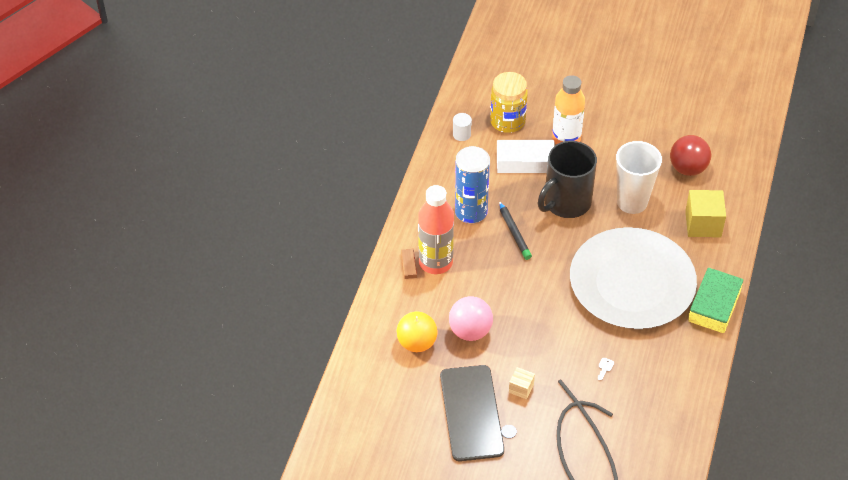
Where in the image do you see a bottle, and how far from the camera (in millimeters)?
[568, 111], 2565 millimeters

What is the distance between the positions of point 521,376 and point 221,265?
148.2cm

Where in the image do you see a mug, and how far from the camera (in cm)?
(569,180), 246.8 cm

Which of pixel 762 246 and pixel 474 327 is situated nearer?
pixel 474 327

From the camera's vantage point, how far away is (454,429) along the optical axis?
89.99 inches

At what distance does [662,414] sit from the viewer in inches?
90.94

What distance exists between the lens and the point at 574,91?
2.542m

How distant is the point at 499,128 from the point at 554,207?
19.4 centimetres

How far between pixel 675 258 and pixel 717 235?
0.297ft

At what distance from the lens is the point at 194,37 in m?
4.126

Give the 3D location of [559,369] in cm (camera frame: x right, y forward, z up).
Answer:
(20.3, 235.9, -19.4)

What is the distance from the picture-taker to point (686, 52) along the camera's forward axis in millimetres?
2772

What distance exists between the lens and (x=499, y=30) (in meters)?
2.808

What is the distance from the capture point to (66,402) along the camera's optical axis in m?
3.428

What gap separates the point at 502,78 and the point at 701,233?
0.415 m

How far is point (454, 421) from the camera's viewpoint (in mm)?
2294

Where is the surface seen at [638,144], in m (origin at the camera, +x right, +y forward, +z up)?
(0.340, 2.499, 0.151)

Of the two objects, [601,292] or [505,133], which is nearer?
[601,292]
